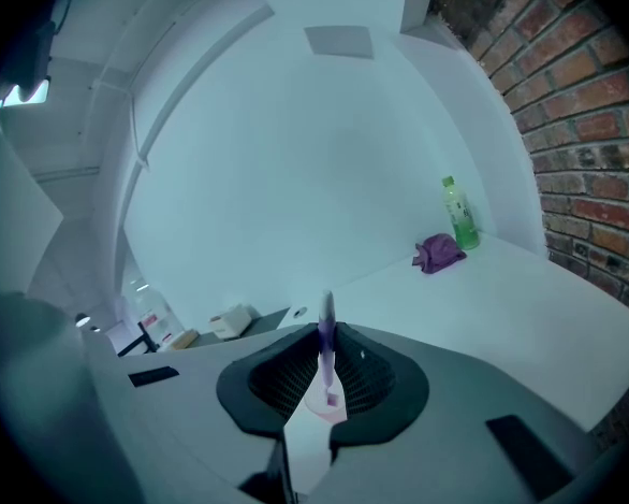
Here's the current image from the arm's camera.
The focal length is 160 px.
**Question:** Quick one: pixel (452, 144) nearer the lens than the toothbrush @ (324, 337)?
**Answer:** No

